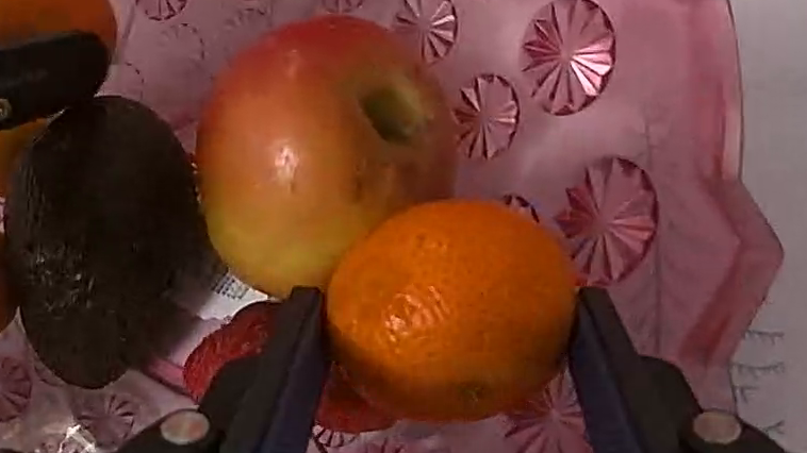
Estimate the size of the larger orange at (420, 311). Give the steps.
True span: about 4.3 cm
Endpoints: (327, 311), (573, 311)
Span in the image = 573 - 327 = 246 px
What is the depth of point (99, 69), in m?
0.144
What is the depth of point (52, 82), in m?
0.129
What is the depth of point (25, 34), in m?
0.143
